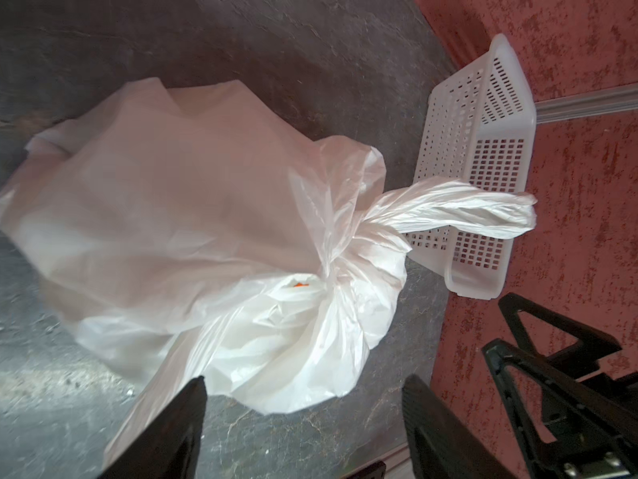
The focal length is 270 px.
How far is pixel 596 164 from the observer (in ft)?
1.866

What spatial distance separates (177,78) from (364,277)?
0.713 feet

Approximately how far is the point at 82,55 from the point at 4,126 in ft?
0.219

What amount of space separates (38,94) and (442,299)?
0.694m

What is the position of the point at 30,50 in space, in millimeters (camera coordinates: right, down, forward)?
(-188, -115, 163)

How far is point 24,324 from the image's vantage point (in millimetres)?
177

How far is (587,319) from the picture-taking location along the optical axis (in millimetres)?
539

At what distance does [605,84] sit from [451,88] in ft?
1.158

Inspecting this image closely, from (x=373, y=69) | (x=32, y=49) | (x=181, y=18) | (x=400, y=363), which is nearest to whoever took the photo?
(x=32, y=49)

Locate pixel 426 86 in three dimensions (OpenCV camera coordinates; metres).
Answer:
(0.183, -0.246, 0.473)

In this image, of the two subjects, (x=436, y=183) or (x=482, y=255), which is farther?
(x=482, y=255)

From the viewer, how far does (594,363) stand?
23.4 cm

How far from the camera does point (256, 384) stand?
0.164 metres

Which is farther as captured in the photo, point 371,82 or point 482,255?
point 482,255

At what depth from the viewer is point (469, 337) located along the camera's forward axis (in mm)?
666

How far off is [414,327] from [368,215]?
452 mm

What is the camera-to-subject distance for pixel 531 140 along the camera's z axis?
0.550m

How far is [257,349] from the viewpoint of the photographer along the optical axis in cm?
15.4

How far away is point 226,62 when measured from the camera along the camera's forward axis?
24.6 centimetres

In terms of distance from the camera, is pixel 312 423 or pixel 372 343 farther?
pixel 312 423

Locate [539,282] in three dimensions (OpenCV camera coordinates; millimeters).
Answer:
(464, 83, 596)

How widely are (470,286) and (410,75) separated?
1.090 ft

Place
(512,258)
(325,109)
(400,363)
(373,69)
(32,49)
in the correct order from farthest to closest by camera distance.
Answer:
(512,258) → (400,363) → (373,69) → (325,109) → (32,49)
